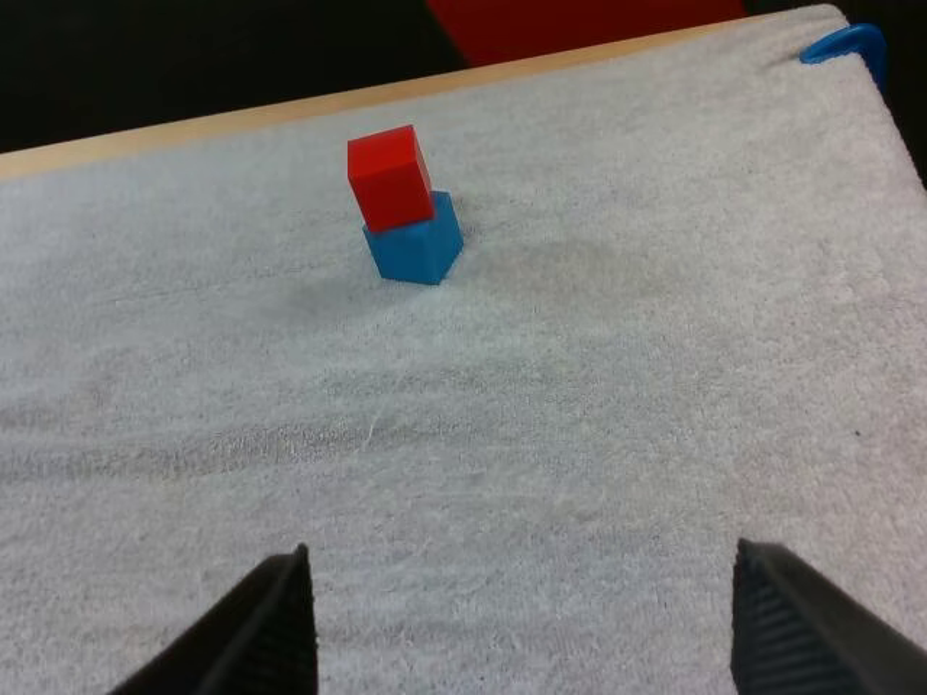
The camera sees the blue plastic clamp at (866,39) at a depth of 59.5 centimetres.
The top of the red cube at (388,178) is 8.0 centimetres above the tabletop.
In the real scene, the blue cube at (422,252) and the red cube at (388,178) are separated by 4.9 centimetres, point to point.
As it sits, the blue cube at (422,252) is 3.7 centimetres tall.
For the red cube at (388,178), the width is 4.1 centimetres.
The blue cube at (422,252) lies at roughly 50.5 centimetres from the camera.
